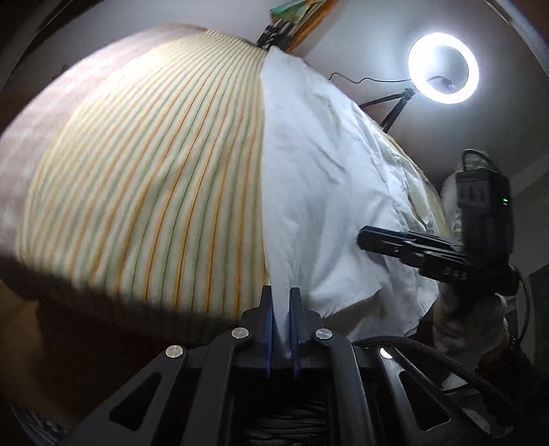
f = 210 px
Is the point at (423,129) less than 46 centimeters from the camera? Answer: No
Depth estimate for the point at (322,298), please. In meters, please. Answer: 0.135 meters
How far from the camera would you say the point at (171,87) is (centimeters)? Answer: 16.0 centimeters
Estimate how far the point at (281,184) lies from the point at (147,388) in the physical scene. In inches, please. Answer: 6.1 inches
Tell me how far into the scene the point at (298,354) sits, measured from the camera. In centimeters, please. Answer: 6.9 centimeters
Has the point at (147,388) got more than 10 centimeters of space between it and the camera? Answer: No
